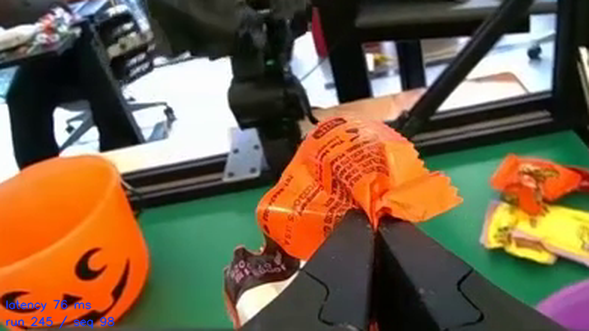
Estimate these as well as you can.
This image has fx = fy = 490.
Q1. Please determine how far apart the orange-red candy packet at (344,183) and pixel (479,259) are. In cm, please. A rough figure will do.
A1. Measured in 3D, the distance from the orange-red candy packet at (344,183) to pixel (479,259) is 40 cm.

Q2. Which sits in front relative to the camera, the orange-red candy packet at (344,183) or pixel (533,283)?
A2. Between the orange-red candy packet at (344,183) and pixel (533,283), the one closer to the camera is the orange-red candy packet at (344,183).

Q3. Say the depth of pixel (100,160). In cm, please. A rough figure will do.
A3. The camera sees pixel (100,160) at a depth of 52 cm.

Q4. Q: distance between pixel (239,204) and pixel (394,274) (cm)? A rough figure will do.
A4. In the real scene, pixel (239,204) and pixel (394,274) are separated by 55 cm, point to point.

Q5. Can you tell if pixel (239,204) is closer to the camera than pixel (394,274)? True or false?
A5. False.

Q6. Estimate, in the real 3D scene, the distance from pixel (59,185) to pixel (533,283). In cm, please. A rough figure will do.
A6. A string stretched from pixel (59,185) to pixel (533,283) would measure 49 cm.

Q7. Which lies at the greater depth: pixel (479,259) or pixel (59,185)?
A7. In terms of distance to the camera, between pixel (479,259) and pixel (59,185) the larger belongs to pixel (59,185).

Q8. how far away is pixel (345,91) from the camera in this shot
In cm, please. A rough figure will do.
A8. In camera coordinates, pixel (345,91) has a depth of 98 cm.

